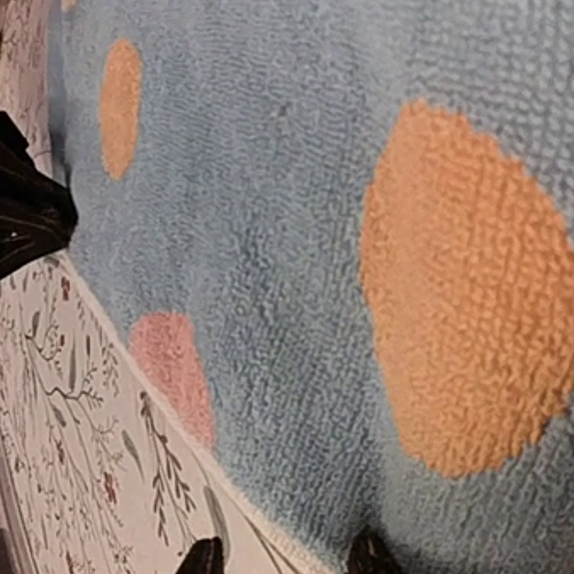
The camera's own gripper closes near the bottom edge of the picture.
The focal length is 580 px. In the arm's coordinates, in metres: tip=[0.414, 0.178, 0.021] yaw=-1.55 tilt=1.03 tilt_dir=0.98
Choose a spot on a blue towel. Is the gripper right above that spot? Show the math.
Blue towel: pixel (381, 106)
Where the gripper would land: (328, 547)
Gap right in the picture ≈ 0.020 m
Gap up in the picture ≈ 0.076 m
Picture right, in the arm's axes = (cos(yaw), sin(yaw)) = (cos(-1.55), sin(-1.55)) = (0.021, -1.000)
Picture up, in the arm's axes = (-sin(yaw), cos(yaw)) = (1.000, 0.021)
Move = gap right · picture right + gap up · picture up = 0.020 · (0.021, -1.000) + 0.076 · (1.000, 0.021) = (0.076, -0.018) m
Goal = tip + move = (0.414, 0.178) + (0.076, -0.018) = (0.490, 0.160) m
Length of the move = √(0.076² + (-0.018)²) = 0.078 m
Lined up (within 0.02 m)? 0.078 ≥ 0.02, so no
